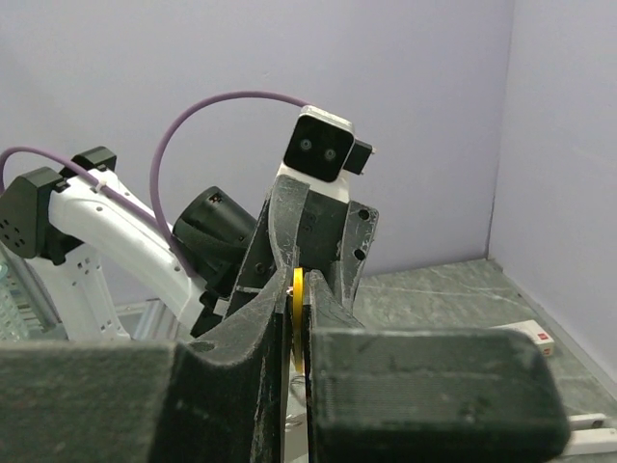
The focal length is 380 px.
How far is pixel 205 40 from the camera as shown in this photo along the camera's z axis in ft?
2.087

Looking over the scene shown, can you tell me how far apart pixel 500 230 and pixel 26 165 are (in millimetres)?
976

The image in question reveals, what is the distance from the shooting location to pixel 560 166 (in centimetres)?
63.5

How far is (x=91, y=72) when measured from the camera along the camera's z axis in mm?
640

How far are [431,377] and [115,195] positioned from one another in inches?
15.27

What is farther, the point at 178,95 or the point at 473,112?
the point at 473,112

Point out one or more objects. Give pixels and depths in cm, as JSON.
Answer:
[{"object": "yellow-orange key", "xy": [300, 313], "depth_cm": 9.5}]

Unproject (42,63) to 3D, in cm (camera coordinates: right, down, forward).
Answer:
(-45.6, -27.7, 62.6)

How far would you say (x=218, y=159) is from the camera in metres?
0.745

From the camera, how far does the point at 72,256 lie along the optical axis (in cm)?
42.6

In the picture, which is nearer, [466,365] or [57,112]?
[466,365]

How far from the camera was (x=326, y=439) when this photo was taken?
0.030 m

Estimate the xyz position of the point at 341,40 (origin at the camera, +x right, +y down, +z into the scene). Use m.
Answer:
(0.046, -0.329, 0.662)

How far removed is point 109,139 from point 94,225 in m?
0.420

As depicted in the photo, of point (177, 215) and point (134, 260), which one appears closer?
point (134, 260)

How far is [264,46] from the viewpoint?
65.1 centimetres

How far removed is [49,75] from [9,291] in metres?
0.434

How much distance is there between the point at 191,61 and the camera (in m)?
0.649
